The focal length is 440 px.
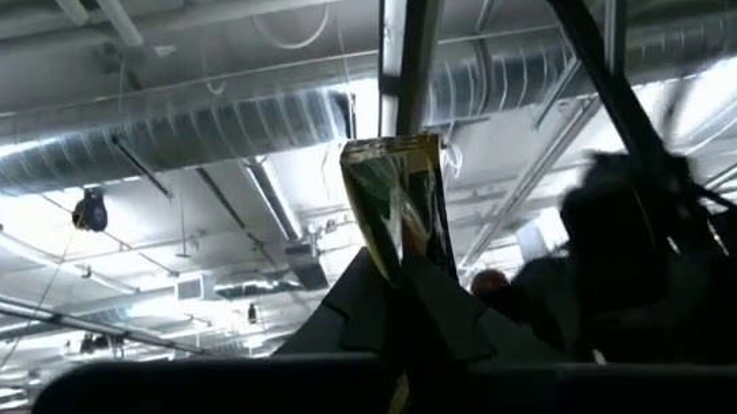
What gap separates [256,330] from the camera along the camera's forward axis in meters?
5.58

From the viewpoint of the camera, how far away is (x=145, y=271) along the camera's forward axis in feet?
14.94

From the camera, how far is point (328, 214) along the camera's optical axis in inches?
171.61

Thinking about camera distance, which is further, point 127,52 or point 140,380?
point 127,52

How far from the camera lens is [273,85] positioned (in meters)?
2.42

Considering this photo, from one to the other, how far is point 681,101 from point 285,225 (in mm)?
3392

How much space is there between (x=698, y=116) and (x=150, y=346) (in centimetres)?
594.8

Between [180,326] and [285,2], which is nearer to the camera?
[285,2]

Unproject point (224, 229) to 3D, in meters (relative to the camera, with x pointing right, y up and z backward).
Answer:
(-1.425, -0.221, -4.324)

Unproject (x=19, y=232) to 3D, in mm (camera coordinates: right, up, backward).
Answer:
(-2764, -200, -3415)

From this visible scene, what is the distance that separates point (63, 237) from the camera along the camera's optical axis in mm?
3647

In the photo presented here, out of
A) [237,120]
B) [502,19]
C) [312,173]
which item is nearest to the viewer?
[237,120]

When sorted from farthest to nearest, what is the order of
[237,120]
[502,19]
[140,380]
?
[502,19] → [237,120] → [140,380]

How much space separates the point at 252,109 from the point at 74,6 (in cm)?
90.9

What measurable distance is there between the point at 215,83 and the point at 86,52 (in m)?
0.67

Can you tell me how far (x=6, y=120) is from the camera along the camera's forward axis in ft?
7.47

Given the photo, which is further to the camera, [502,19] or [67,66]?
[502,19]

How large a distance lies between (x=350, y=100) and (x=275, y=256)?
2.91 meters

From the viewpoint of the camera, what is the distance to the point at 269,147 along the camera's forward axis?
2578 millimetres

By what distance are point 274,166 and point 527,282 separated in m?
3.34

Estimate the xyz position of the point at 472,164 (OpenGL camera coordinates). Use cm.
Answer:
(98.0, 40.9, -421.1)

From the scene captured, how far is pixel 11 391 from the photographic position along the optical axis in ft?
15.19

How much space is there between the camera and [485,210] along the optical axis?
5.01 metres
